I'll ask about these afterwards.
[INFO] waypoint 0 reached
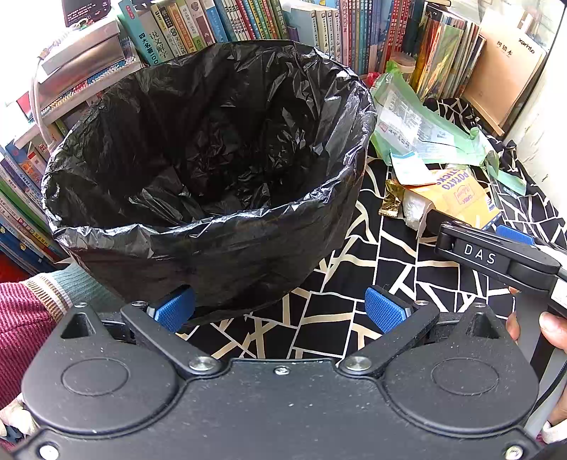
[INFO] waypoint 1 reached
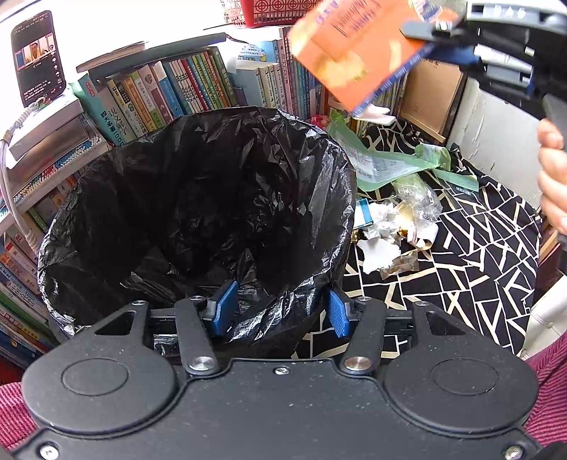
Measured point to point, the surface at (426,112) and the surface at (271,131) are 542mm apart.
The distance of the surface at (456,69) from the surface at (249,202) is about 584mm.
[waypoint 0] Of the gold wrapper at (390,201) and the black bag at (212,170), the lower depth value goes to the black bag.
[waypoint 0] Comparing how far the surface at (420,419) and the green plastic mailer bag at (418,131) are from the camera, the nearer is the surface at (420,419).
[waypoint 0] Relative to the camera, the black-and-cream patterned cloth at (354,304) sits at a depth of 324mm.
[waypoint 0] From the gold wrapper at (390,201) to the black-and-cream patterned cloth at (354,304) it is 179mm.
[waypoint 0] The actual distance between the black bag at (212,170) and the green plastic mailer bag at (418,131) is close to 407mm.
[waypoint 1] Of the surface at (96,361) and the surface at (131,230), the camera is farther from the surface at (131,230).
